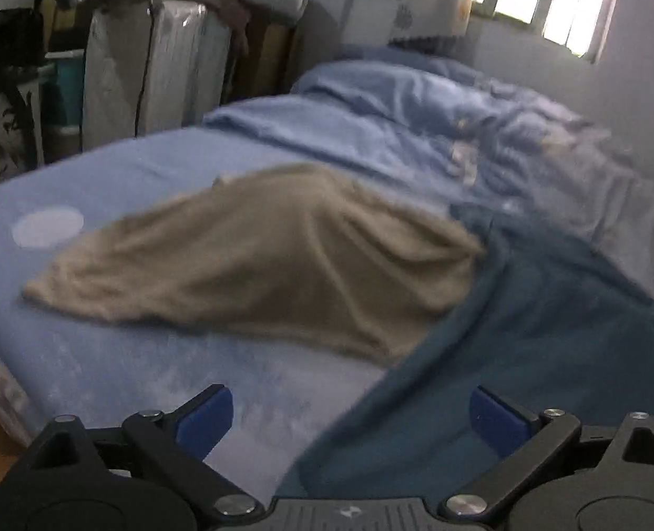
Between the surface at (384,253) and the surface at (212,478), the one closer to the camera is the surface at (212,478).
Between the surface at (352,52) and the surface at (336,270), the one closer to the camera is the surface at (336,270).
Between the surface at (70,359) and the surface at (28,203), the one closer to the camera is the surface at (70,359).
Measured in 3D, the distance from the surface at (336,270) to the surface at (384,253) is 5.1cm.
The range from the camera to the surface at (112,185) is 47.2cm.
